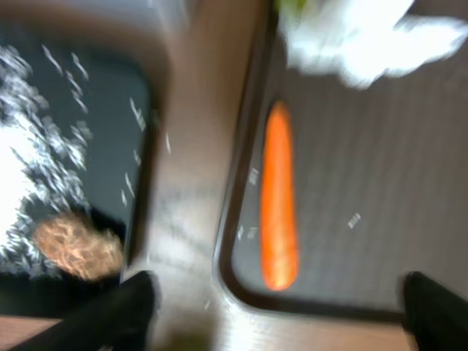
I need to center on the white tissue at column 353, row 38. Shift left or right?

Right.

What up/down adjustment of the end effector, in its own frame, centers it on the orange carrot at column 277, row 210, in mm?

Down: 61 millimetres.

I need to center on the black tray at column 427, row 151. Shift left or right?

Right.

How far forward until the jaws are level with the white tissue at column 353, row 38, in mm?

179 millimetres.

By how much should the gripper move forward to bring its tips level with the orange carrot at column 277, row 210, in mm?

140 millimetres.

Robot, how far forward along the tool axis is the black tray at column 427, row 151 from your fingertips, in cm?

19.5 centimetres.

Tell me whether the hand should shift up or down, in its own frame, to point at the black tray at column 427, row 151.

Down.

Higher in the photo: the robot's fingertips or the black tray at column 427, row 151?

The black tray at column 427, row 151.

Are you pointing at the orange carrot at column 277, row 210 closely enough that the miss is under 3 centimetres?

Nope.

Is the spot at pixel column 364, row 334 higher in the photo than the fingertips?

Nope.

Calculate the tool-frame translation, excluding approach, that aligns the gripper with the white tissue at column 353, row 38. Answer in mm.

Right: 53 millimetres, up: 61 millimetres.

